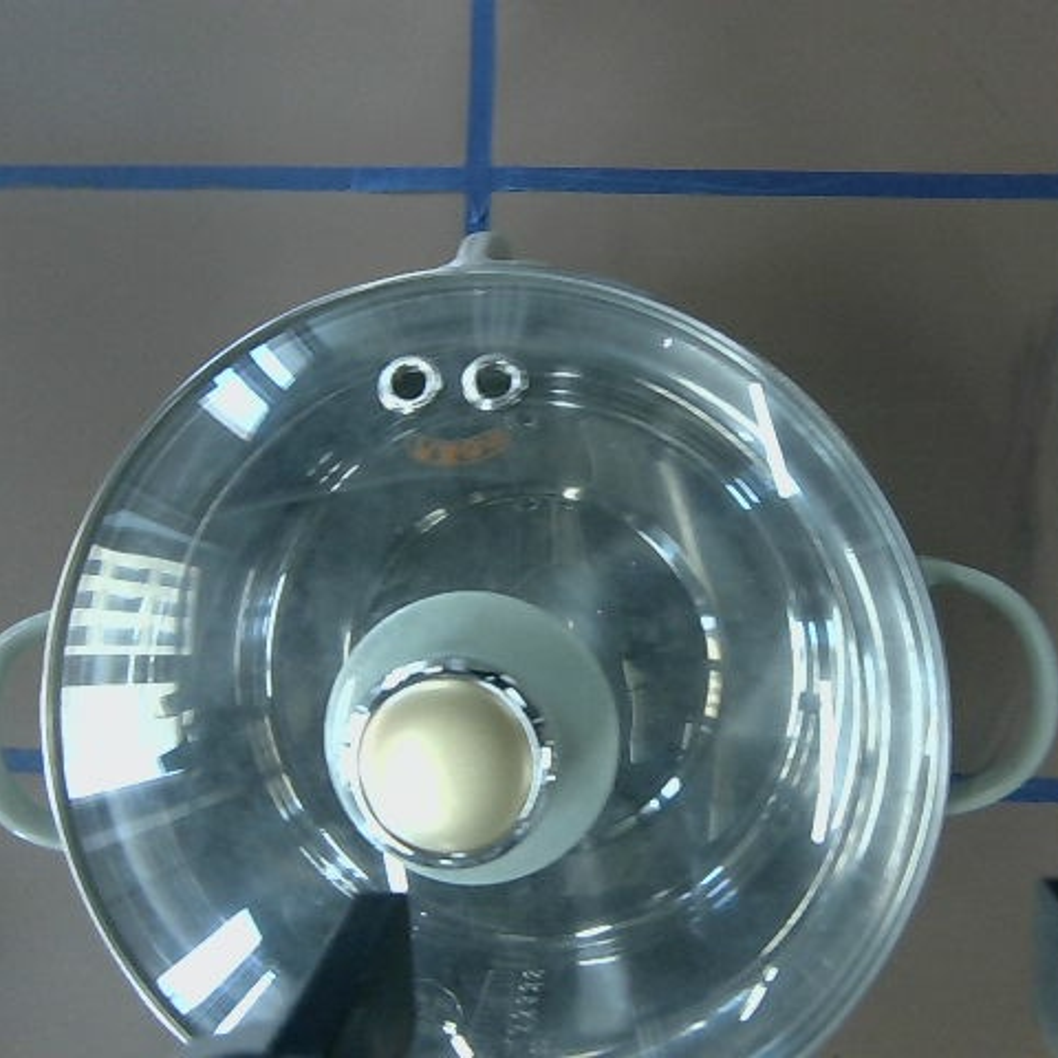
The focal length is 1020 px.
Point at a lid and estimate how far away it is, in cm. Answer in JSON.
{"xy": [292, 563], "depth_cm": 32.5}
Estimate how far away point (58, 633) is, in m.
0.275
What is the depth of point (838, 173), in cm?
40.3
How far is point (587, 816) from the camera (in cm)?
24.3
